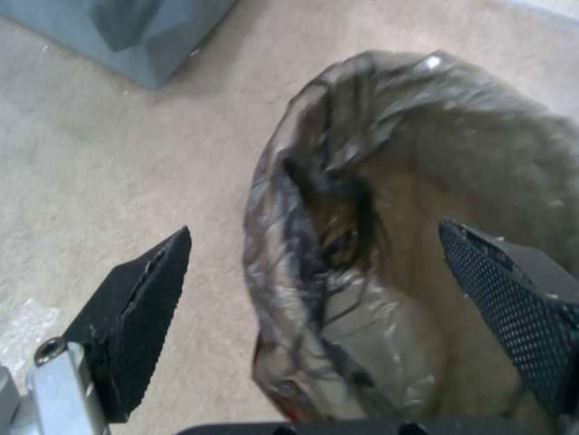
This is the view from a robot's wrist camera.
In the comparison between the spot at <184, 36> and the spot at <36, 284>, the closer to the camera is the spot at <36, 284>.
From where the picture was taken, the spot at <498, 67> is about 82 centimetres away.
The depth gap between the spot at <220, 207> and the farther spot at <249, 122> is 10 centimetres.
